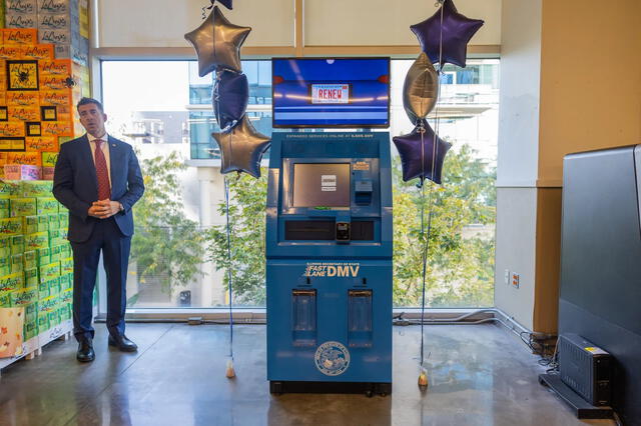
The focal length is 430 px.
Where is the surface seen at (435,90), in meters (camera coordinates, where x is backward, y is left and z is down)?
(-2.81, -0.76, -0.81)

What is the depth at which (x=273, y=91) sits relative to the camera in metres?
2.94

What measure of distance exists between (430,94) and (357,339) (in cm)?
166

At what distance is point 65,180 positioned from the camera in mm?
3219

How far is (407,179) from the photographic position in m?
3.05

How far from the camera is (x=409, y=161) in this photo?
2984mm

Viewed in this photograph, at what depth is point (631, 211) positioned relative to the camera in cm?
221

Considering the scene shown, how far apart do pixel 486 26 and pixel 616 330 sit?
9.27 ft

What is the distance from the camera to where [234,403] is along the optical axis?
262 cm

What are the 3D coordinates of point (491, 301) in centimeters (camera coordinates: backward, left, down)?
(-418, -168, 87)

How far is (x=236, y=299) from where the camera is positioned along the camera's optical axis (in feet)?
13.9

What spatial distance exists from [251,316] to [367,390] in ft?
5.61

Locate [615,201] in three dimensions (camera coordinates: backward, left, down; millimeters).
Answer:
(-2338, -1622, -63)

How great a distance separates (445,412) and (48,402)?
7.91 ft

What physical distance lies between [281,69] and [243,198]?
5.17 feet

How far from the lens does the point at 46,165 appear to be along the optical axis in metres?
3.79

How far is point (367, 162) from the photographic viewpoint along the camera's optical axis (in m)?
2.73

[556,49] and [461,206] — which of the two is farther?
[461,206]

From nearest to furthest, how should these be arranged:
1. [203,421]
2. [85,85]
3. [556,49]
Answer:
[203,421] → [556,49] → [85,85]

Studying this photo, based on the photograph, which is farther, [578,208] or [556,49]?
[556,49]

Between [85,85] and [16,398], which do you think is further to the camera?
[85,85]

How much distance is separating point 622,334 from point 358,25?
3138mm

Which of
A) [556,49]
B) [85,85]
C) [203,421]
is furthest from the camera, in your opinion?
[85,85]
